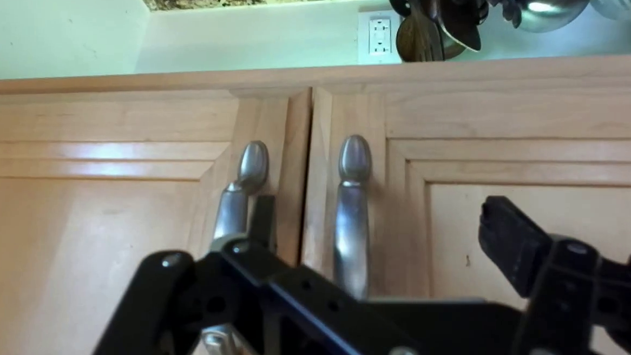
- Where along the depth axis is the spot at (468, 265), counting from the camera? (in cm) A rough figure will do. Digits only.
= 18
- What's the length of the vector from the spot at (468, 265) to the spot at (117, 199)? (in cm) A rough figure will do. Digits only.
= 19
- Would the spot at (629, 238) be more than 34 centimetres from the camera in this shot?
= No
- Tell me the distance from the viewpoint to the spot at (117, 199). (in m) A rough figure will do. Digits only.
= 0.22
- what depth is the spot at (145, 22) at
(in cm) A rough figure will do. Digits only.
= 72
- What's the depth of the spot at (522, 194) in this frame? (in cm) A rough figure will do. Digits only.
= 19
